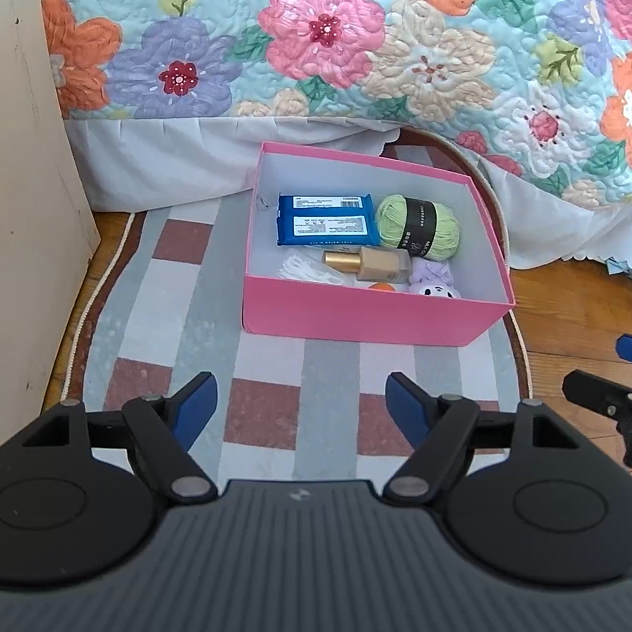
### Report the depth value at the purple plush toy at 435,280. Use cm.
44.1

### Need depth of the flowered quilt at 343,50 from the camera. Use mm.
374

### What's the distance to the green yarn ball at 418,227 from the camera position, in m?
0.444

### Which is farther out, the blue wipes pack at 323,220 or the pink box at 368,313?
blue wipes pack

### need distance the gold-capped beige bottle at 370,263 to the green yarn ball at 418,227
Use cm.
7.8

